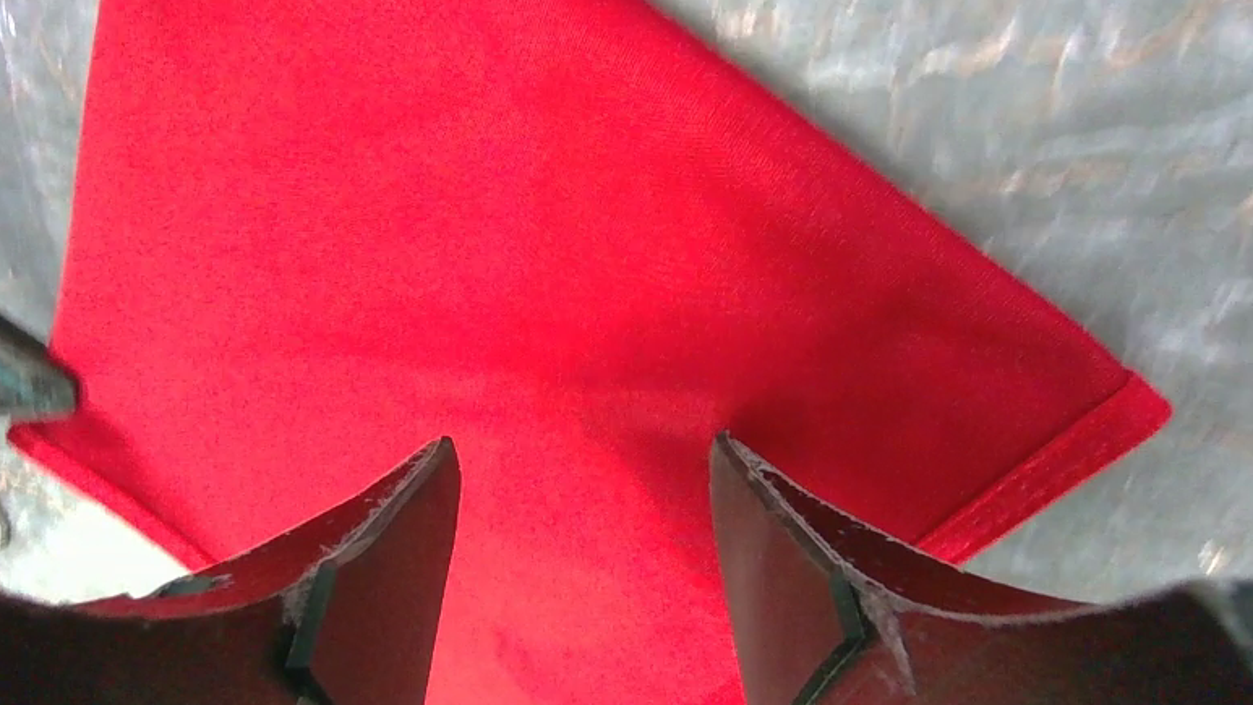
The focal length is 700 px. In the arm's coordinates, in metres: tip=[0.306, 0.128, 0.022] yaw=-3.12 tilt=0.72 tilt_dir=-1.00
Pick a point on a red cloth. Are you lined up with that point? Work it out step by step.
Red cloth: at (464, 219)
Going straight down, the gripper lands at: (610, 431)
Offset right in the image ~ -0.037 m
Offset up in the image ~ 0.047 m
Image right, in the arm's axes = (cos(yaw), sin(yaw)) = (cos(-3.12), sin(-3.12)) = (-1.000, -0.022)
Image up, in the arm's axes = (-sin(yaw), cos(yaw)) = (0.022, -1.000)
Move = offset right * image right + offset up * image up = -0.037 * (-1.000, -0.022) + 0.047 * (0.022, -1.000) = (0.038, -0.046) m
Target = tip + move = (0.306, 0.128) + (0.038, -0.046) = (0.344, 0.082) m
Distance to move = sqrt(0.038**2 + (-0.046)**2) = 0.060 m
Lined up (within 0.02 m)? 0.060 >= 0.02, so no
